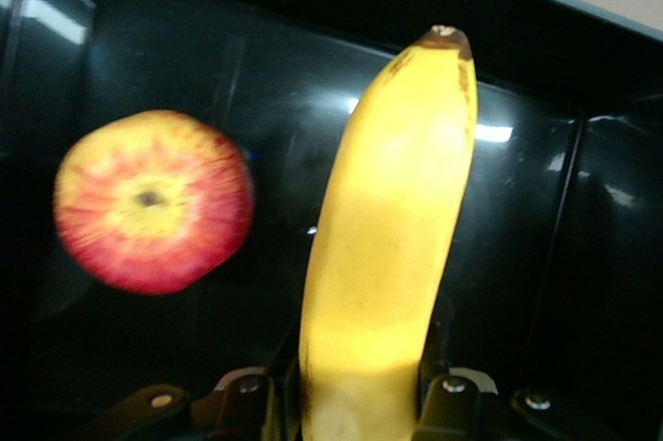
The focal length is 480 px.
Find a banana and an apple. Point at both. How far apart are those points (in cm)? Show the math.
Banana: at (396, 184), depth: about 11.8 cm
Apple: at (153, 191), depth: about 17.3 cm
Difference in the image plane: about 8.9 cm
Depth difference = 17.3 - 11.8 = 5.5 cm
Distance = sqrt(difference in the image plane^2 + depth difference^2) = sqrt(8.9^2 + 5.5^2) = 10.5 cm
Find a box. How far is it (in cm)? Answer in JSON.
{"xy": [246, 12], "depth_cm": 23.6}
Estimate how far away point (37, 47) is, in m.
0.216
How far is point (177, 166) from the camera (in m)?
0.176
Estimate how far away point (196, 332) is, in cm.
24.6
